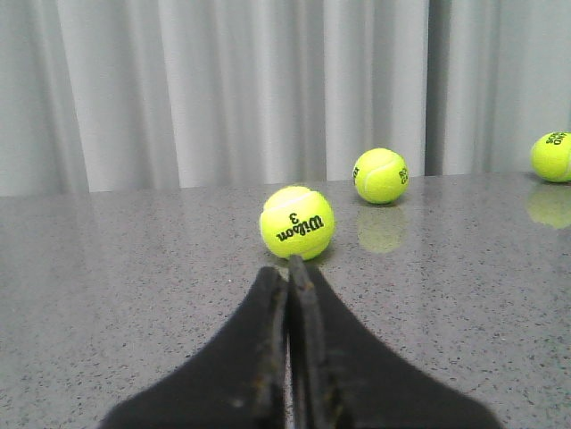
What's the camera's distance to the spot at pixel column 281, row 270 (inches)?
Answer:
15.2 in
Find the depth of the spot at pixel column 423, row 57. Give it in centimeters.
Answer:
61.1 cm
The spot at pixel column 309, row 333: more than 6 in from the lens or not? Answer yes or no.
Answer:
no
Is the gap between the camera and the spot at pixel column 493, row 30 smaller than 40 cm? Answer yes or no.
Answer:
no
